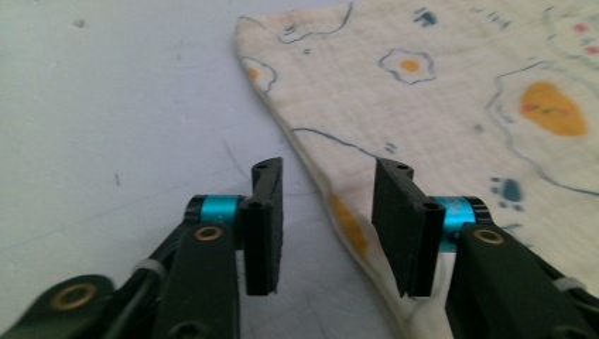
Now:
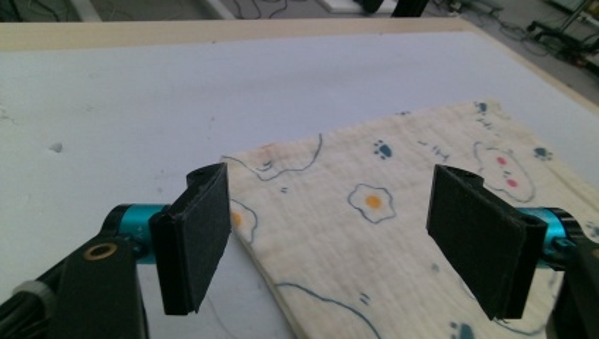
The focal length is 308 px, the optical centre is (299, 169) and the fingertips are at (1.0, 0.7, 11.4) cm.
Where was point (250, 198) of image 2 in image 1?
[269, 57]
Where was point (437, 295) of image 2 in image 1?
[477, 154]
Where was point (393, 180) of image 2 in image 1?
[435, 46]
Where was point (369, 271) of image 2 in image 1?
[399, 124]
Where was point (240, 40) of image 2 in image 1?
out of view
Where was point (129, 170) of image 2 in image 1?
[149, 40]
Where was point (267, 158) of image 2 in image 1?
[290, 23]
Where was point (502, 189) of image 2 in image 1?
[576, 57]
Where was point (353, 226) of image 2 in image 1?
[384, 86]
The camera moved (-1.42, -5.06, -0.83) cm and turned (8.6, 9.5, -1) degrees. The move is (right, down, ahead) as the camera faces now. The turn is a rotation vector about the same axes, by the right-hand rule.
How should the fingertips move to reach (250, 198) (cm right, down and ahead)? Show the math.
In image 1: (269, 57)
Lens distortion: small
Corrected for the turn = (269, 57) rotated by (-8.6, -9.5, 1) degrees = (220, 104)
Shift in y = 104 - 198 = -94 px
Pixels from centre = 104 - 169 = -65 px
Depth = (focal length · move down - pixels from centre · move ahead) / shift = (308 · (-5.06) - (-65) · (-0.83)) / (-94) = (-1558.48 - 53.95) / (-94) = -1612.43 / (-94) = 17.2 cm
Right of the camera = (x - centre x) · depth / focal length = (250 - 299) · 17.2 / 308 = -2.7 cm
Down from the camera = (y - centre y) · depth / focal length = (198 - 169) · 17.2 / 308 = 1.6 cm
Offset = (right, down, depth) - fingertips = (-2.7, 1.6, 17.2) - (1.0, 0.7, 11.4) = (-3.7, 0.9, 5.8) cm
Is that point where the fingertips would close? no
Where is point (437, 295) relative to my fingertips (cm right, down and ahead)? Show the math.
In image 1: (477, 154)
Lens distortion: small
Corrected for the turn = (477, 154) rotated by (-8.6, -9.5, 1) degrees = (415, 202)
Shift in y = 202 - 295 = -93 px
Pixels from centre = 202 - 169 = 33 px
Depth = (focal length · move down - pixels from centre · move ahead) / shift = (308 · (-5.06) - 33 · (-0.83)) / (-93) = (-1558.48 - (-27.39)) / (-93) = -1531.09 / (-93) = 16.5 cm
Right of the camera = (x - centre x) · depth / focal length = (437 - 299) · 16.5 / 308 = 7.4 cm
Down from the camera = (y - centre y) · depth / focal length = (295 - 169) · 16.5 / 308 = 6.8 cm
Offset = (right, down, depth) - fingertips = (7.4, 6.8, 16.5) - (1.0, 0.7, 11.4) = (6.4, 6.1, 5.1) cm
Is that point where the fingertips would close? no
